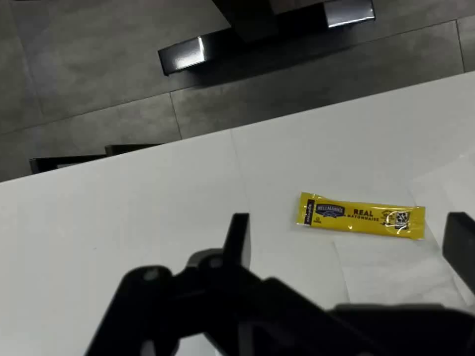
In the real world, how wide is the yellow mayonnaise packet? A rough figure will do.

0.03 meters

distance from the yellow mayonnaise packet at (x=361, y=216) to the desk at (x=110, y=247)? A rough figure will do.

0.24 meters

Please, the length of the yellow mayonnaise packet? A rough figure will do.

0.11 meters

